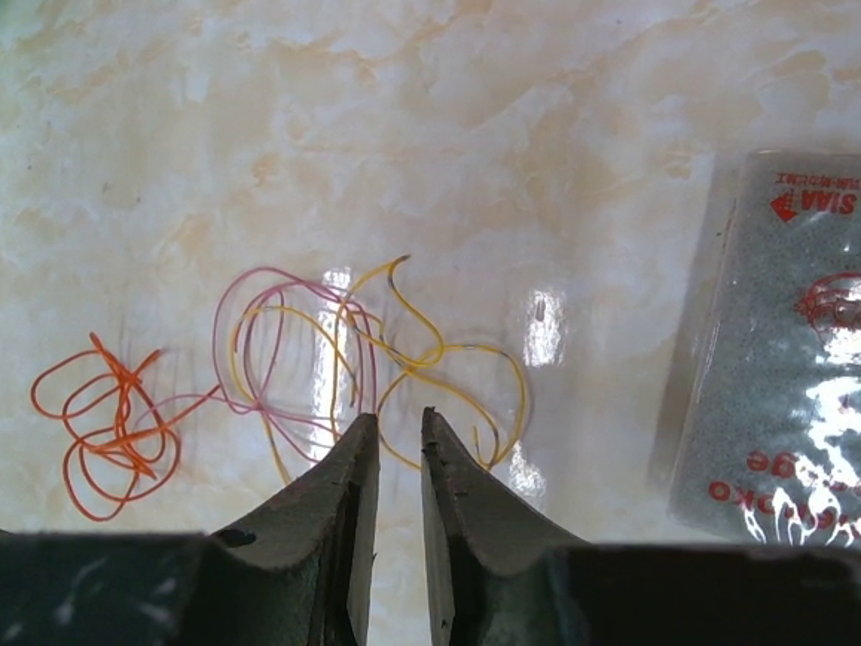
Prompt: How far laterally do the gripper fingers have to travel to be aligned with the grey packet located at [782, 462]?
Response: It's 10.6 cm to the right.

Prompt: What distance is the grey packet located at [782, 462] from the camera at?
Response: Maybe 16.1 cm.

